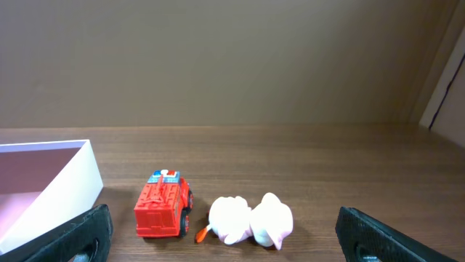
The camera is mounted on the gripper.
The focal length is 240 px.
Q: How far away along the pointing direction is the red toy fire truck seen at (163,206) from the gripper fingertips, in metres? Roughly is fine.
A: 0.14 m in the pointing direction.
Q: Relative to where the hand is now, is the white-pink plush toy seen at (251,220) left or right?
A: It's right for the white-pink plush toy seen at (251,220).
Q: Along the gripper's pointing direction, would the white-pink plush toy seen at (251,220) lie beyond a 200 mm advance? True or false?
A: False.
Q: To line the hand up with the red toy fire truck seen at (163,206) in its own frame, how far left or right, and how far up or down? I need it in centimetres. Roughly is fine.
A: The in-plane displacement from the gripper axis to the red toy fire truck seen at (163,206) amounts to 8 cm to the left and 12 cm down.
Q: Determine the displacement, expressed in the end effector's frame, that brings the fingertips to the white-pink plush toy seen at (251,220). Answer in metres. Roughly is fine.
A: The fingertips will meet the white-pink plush toy seen at (251,220) after a gripper-frame move of 0.02 m to the right, 0.15 m down and 0.15 m forward.
